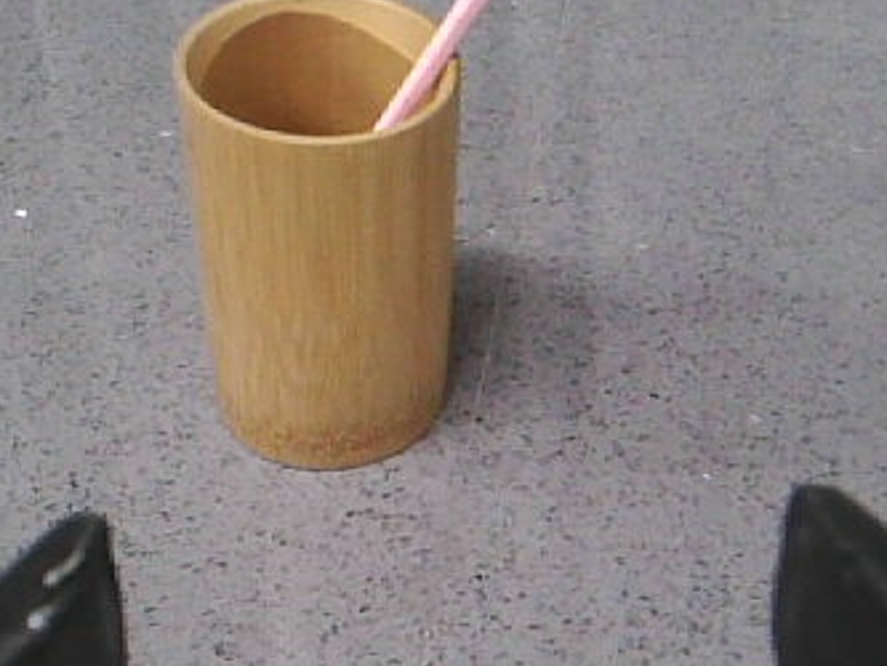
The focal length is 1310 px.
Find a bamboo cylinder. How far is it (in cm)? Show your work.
Pixel: (320, 217)
Edges: (195, 227), (451, 227)
Size in pixels = 451 - 195 = 256 px
Actual size ≈ 7.3 cm
Depth = focal length × actual size / size in pixels = 1310 × 7.3 / 256 = 37.4 cm
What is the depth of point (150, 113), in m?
0.568
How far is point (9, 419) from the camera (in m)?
0.428
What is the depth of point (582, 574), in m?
0.389
